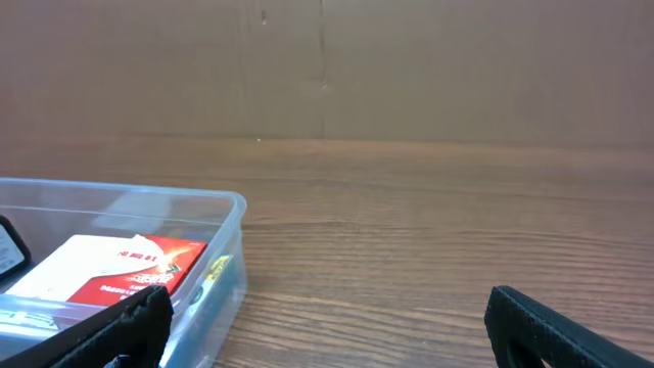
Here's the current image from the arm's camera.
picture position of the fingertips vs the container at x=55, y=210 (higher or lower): lower
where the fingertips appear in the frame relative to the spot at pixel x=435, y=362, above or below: above
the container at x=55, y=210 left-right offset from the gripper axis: left: 29 cm
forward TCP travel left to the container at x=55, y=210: 23 cm
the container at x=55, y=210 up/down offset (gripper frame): down: 10 cm
